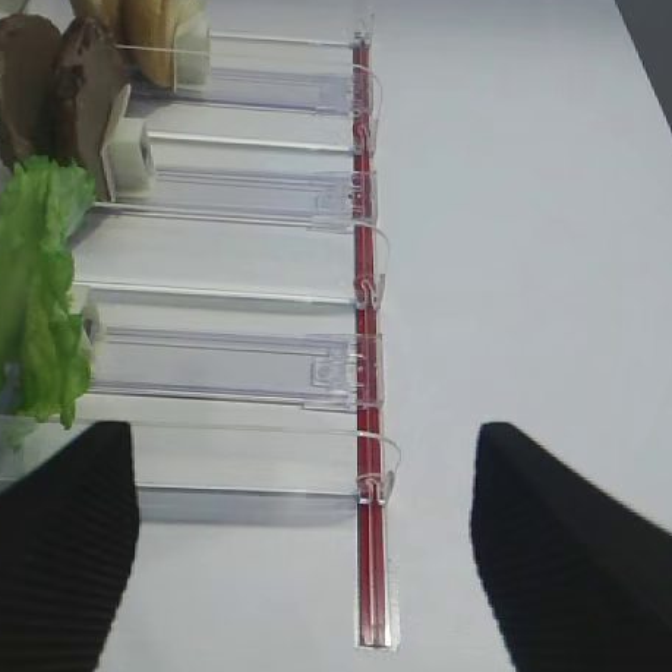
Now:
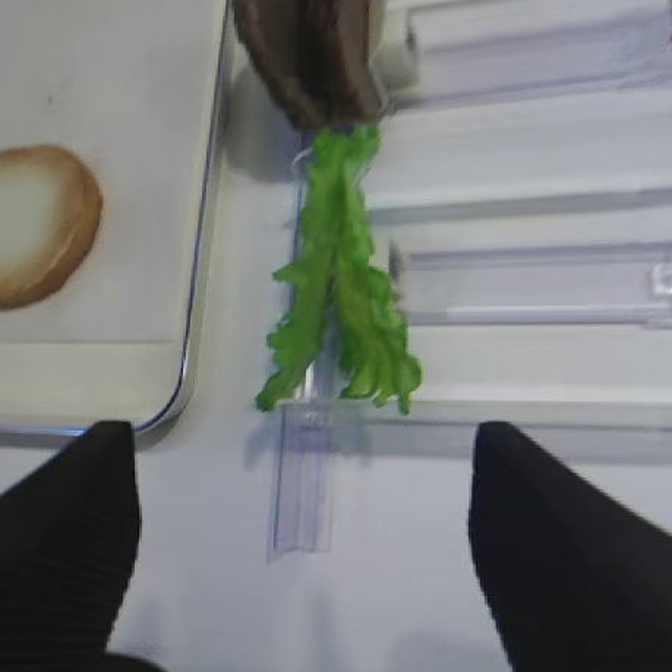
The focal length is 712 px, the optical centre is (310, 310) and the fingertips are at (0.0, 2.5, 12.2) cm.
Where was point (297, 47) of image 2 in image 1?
[36, 115]
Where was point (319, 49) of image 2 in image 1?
[56, 113]
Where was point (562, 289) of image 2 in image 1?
[241, 370]
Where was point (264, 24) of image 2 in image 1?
[7, 81]
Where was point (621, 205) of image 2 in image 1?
[298, 312]
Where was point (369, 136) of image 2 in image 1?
[85, 179]
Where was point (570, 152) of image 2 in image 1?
[263, 266]
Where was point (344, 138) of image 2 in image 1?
[56, 164]
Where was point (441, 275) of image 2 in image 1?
[134, 350]
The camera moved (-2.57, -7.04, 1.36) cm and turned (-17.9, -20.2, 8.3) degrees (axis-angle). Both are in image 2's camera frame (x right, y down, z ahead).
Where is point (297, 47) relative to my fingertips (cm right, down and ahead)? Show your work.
Match in image 1: (36, 115)
Lens distortion: small
With the camera's turn undone = (36, 115) rotated by (17.9, 20.2, -8.3) degrees = (240, -100)
Disparity in y = -100 - 47 = -147 px
Pixels from centre = -100 - 310 = -410 px
Depth = (focal length * move down - pixels from centre * move ahead) / disparity = (712 * (-7.04) - (-410) * 1.36) / (-147) = (-5012.48 - (-557.6)) / (-147) = -4454.88 / (-147) = 30.3 cm
Right of the camera = (x - centre x) * depth / focal length = (297 - 310) * 30.3 / 712 = -0.6 cm
Down from the camera = (y - centre y) * depth / focal length = (47 - 310) * 30.3 / 712 = -11.2 cm
Offset = (right, down, depth) - fingertips = (-0.6, -11.2, 30.3) - (0.0, 2.5, 12.2) = (-0.6, -13.7, 18.1) cm
Is that point where the fingertips would close? no
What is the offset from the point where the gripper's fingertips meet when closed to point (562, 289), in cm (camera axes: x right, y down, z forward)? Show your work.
Match in image 1: (241, 370)
Lens distortion: small
With the camera's turn undone = (241, 370) rotated by (17.9, 20.2, -8.3) degrees = (492, 132)
Disparity in y = 132 - 289 = -157 px
Pixels from centre = 132 - 310 = -178 px
Depth = (focal length * move down - pixels from centre * move ahead) / disparity = (712 * (-7.04) - (-178) * 1.36) / (-157) = (-5012.48 - (-242.08)) / (-157) = -4770.4 / (-157) = 30.4 cm
Right of the camera = (x - centre x) * depth / focal length = (562 - 310) * 30.4 / 712 = 10.8 cm
Down from the camera = (y - centre y) * depth / focal length = (289 - 310) * 30.4 / 712 = -0.9 cm
Offset = (right, down, depth) - fingertips = (10.8, -0.9, 30.4) - (0.0, 2.5, 12.2) = (10.8, -3.4, 18.2) cm
Is that point where the fingertips would close? no
